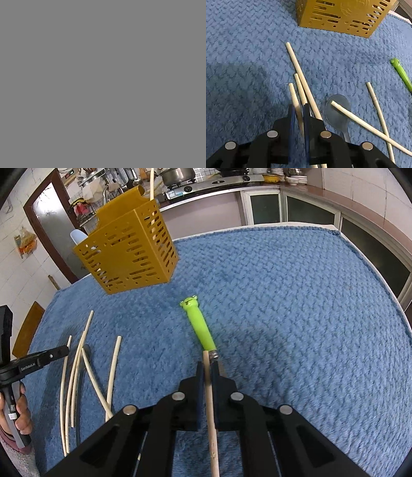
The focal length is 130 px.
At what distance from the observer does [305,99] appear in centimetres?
15.1

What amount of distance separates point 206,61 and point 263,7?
140 millimetres

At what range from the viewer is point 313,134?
0.081m

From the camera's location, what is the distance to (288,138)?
75mm

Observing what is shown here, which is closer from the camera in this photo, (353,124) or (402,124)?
(353,124)

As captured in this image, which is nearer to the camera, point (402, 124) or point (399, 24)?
point (402, 124)

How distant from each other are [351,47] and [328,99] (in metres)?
0.112

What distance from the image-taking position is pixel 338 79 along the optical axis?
184 millimetres

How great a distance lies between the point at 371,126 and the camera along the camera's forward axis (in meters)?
0.161

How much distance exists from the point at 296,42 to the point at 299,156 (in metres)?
0.150

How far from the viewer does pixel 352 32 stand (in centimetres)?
23.4

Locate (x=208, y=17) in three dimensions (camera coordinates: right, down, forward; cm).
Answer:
(-17.4, -11.3, 16.5)

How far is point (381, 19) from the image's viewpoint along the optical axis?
20.5 centimetres

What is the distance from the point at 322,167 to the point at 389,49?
0.899ft

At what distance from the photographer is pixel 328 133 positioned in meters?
0.080

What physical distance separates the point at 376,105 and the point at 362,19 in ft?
0.478

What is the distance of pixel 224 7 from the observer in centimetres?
18.4

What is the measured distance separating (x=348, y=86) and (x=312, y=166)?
0.114m

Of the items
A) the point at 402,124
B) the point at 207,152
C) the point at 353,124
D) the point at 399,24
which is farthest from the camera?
the point at 399,24

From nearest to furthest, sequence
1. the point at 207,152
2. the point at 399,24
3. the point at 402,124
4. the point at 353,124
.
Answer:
the point at 207,152
the point at 353,124
the point at 402,124
the point at 399,24

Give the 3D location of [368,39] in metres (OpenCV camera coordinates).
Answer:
(0.126, -0.091, 0.253)

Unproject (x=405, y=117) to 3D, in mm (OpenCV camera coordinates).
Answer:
(176, 63, 195)

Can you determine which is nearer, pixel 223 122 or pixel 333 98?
pixel 223 122
